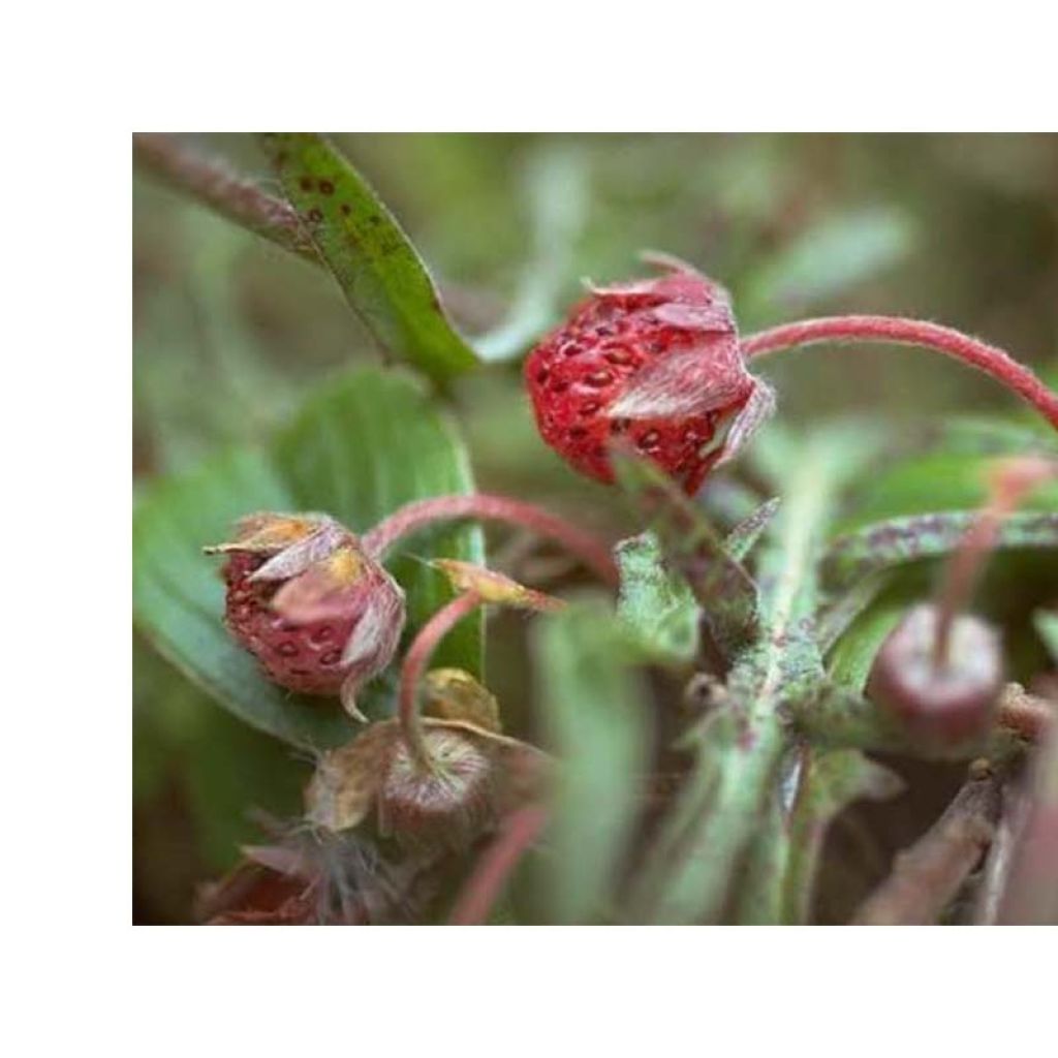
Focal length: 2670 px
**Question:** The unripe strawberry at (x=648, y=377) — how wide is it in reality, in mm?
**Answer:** About 12 mm, judging by the image.

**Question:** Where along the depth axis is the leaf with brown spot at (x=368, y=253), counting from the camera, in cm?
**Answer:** Roughly 14.3 cm.

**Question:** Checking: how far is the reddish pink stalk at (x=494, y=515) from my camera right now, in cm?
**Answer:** It's 14.5 cm away.

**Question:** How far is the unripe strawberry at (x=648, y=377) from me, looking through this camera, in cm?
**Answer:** About 13.2 cm from the camera.

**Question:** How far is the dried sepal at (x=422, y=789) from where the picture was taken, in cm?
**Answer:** Estimated at 13.4 cm.

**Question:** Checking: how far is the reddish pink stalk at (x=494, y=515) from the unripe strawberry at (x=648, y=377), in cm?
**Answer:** Best guess: 1.6 cm.

